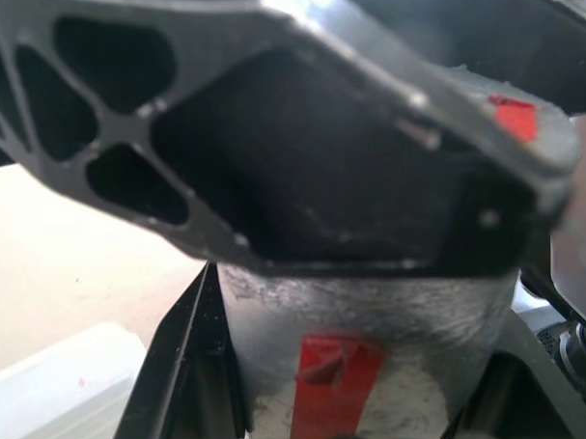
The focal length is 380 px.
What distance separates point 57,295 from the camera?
1.148 feet

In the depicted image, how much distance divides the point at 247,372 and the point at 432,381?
0.030m

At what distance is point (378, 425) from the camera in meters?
0.062

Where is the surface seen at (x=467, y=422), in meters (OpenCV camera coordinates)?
(0.031, 0.036, 0.067)

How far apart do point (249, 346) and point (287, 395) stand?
1.0 cm

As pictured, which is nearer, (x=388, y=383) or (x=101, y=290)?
(x=388, y=383)

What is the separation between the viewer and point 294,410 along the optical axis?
0.203 ft

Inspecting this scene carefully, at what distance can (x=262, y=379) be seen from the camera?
6.2cm

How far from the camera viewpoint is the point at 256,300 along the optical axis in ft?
0.181

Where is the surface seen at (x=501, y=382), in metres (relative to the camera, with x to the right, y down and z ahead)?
(0.035, 0.027, 0.063)

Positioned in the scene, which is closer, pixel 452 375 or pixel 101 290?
pixel 452 375

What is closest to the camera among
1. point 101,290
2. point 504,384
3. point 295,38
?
point 295,38

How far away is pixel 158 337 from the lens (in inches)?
2.50

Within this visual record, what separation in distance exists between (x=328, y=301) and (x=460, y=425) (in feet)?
0.127

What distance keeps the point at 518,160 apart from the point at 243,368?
5.1 cm

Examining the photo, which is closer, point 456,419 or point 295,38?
point 295,38

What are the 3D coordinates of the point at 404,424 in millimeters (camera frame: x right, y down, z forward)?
(19, 34, 62)

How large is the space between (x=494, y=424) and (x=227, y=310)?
50 mm

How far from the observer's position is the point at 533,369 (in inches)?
2.35

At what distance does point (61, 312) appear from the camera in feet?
1.096

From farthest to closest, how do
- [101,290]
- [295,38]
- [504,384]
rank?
[101,290]
[504,384]
[295,38]

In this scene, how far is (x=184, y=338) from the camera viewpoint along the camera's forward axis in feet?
0.204

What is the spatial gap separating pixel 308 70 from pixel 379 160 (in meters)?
0.014
